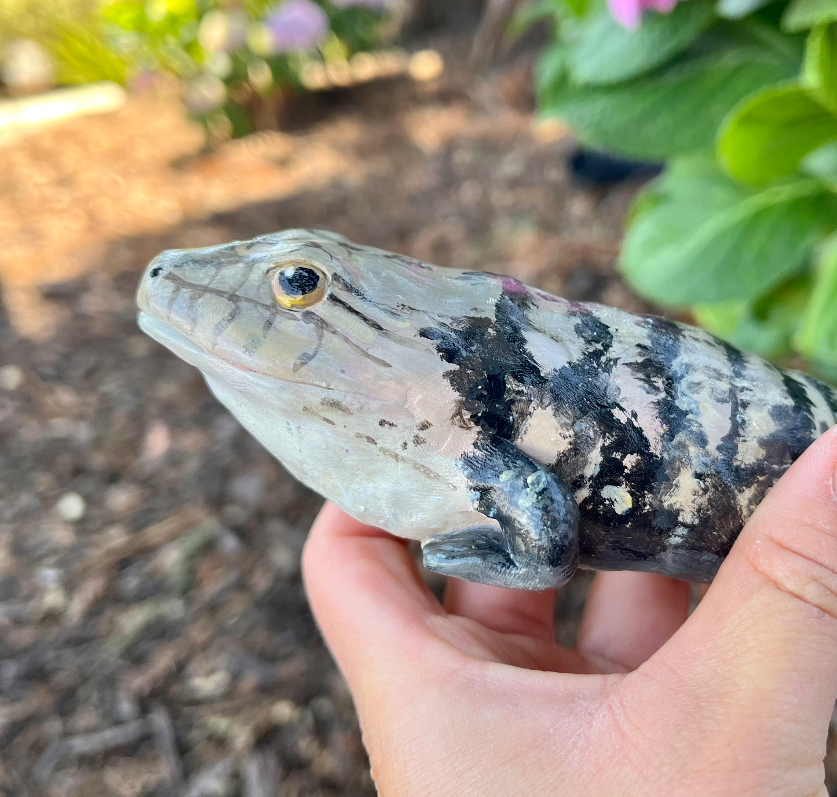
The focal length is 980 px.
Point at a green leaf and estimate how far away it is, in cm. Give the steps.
Position in the image: (666, 100)
Opposite edges: (543, 110), (797, 68)
Size in pixels = sqrt((797 - 543)^2 + (110 - 68)^2) = 257 px
True size: about 10.0 cm
Distance from the camera = focal length * true size / size in pixels = 980 * 10.0 / 257 = 38.1 cm
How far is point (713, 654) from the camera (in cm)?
22.1
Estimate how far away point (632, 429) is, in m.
0.238
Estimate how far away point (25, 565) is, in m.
0.389
